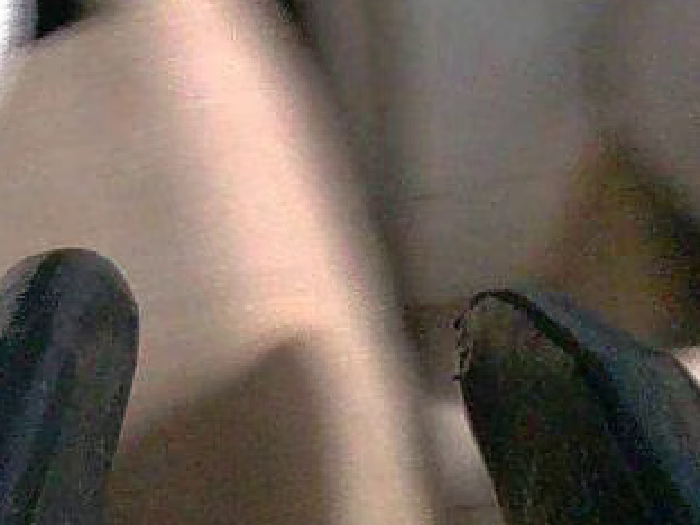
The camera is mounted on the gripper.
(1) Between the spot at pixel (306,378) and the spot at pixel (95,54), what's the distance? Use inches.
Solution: It comes to 3 in.
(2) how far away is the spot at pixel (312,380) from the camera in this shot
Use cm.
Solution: About 12 cm.
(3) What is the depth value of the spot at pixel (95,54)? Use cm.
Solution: The camera is 15 cm from the spot at pixel (95,54).
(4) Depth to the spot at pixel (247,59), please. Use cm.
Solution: Close to 15 cm.
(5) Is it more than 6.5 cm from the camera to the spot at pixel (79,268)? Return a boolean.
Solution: True
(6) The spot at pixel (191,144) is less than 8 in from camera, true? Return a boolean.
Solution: True
